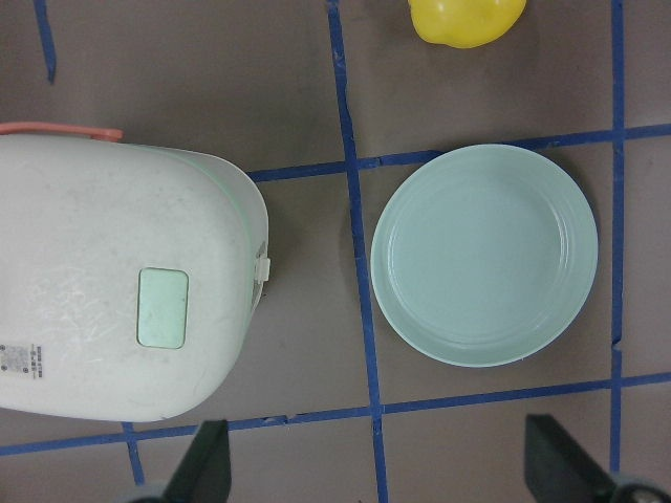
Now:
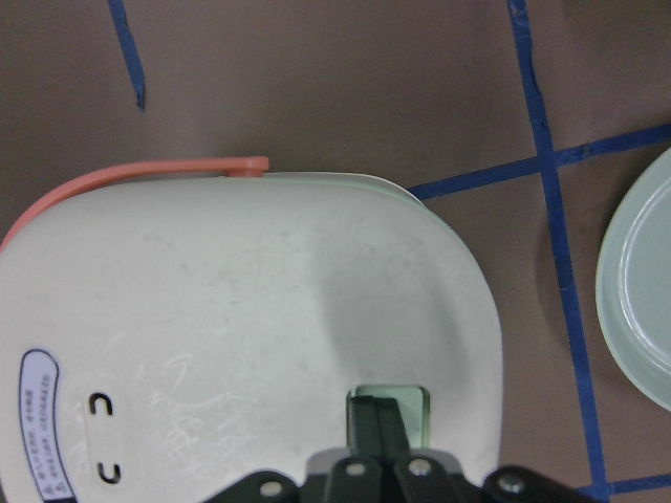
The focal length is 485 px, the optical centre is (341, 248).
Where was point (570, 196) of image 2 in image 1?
[366, 192]
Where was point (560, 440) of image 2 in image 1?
[349, 371]
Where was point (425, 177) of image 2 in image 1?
[264, 165]
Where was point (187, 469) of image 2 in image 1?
[37, 311]
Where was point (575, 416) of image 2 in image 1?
[360, 353]
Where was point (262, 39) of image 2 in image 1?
[152, 45]
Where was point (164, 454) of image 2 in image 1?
[23, 300]
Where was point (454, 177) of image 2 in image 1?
[286, 168]
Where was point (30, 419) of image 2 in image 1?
out of view
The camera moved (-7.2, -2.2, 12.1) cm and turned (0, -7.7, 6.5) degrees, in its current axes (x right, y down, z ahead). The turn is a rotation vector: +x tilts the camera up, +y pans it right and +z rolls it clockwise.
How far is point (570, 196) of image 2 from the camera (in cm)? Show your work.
Match in image 1: (366, 192)
Lens distortion: small
Without the rotation = (366, 192) rotated by (0, 7.7, -6.5) degrees = (425, 185)
Shift in x = 425 - 570 = -145 px
Pixels from centre = 425 - 341 = 84 px
Depth = (focal length * move right - pixels from centre * move ahead) / shift = (485 * (-7.2) - 84 * 12.1) / (-145) = (-3492 - 1016.4) / (-145) = -4508.4 / (-145) = 31.1 cm
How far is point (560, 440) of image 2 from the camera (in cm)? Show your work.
Match in image 1: (349, 371)
Lens distortion: small
Without the rotation = (349, 371) rotated by (0, 7.7, -6.5) degrees = (429, 367)
Shift in x = 429 - 560 = -131 px
Pixels from centre = 429 - 341 = 88 px
Depth = (focal length * move right - pixels from centre * move ahead) / shift = (485 * (-7.2) - 88 * 12.1) / (-131) = (-3492 - 1064.8) / (-131) = -4556.8 / (-131) = 34.8 cm
